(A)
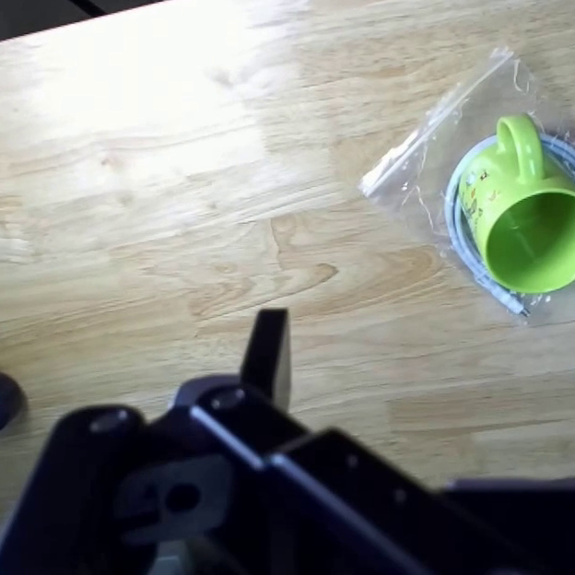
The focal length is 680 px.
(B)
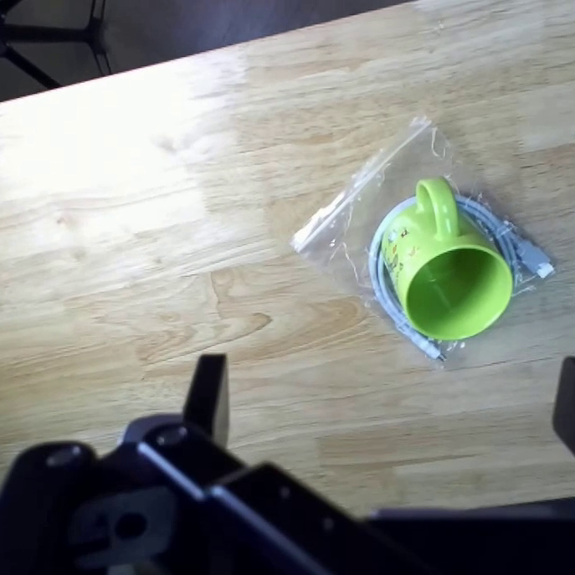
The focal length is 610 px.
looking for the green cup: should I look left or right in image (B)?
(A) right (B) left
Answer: (A) right
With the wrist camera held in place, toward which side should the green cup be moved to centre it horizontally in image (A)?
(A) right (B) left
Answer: (B) left
